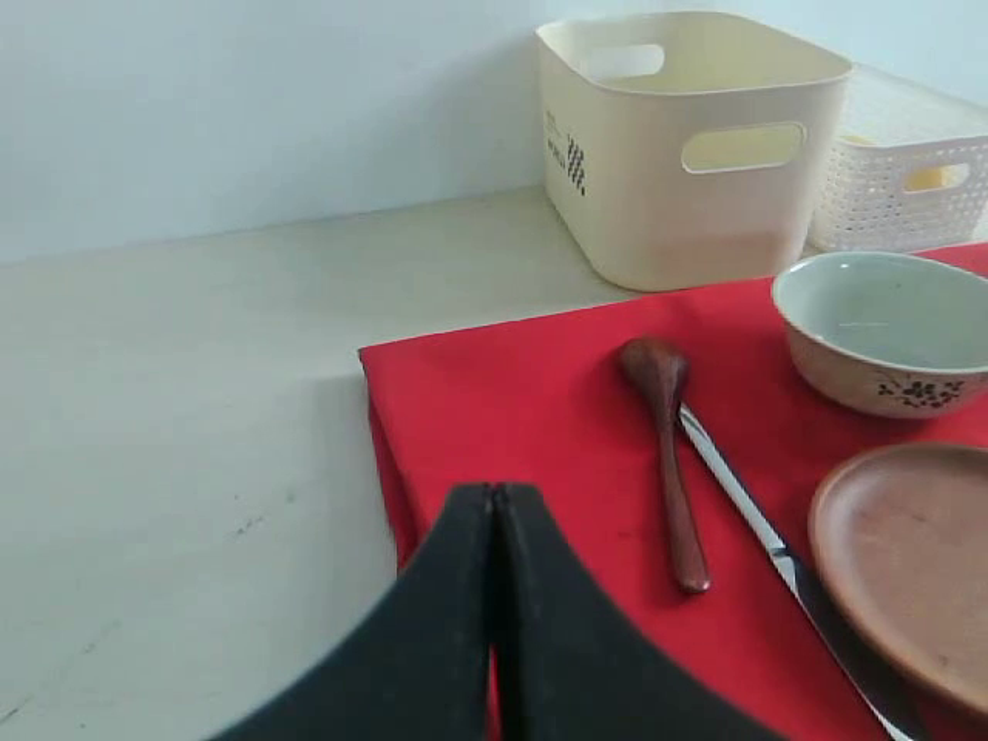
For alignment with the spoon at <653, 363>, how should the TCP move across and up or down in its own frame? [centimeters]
To line the gripper up with the spoon at <653, 363> in its own frame, it should move 9.0cm to the right and 9.2cm down.
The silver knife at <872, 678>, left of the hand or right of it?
Compared with the jaws, the silver knife at <872, 678> is off to the right.
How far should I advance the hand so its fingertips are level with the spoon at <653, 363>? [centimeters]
Along where the gripper points, the separation between its tips and the spoon at <653, 363> is 29.3cm.
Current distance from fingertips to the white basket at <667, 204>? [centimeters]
The white basket at <667, 204> is located 40.4cm from the end effector's fingertips.
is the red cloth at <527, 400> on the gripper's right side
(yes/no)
yes
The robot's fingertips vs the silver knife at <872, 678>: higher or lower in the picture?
In the picture, the robot's fingertips appear higher than the silver knife at <872, 678>.
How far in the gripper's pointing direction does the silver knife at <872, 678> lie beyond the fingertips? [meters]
Looking down the gripper's axis, the fingertips are behind the silver knife at <872, 678> by 0.115m.
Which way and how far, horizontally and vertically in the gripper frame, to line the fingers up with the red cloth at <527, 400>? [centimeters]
The in-plane displacement from the gripper axis to the red cloth at <527, 400> amounts to 1.8cm to the right and 10.9cm down.
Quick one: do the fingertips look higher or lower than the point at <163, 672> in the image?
In the image, the fingertips appear higher than the point at <163, 672>.
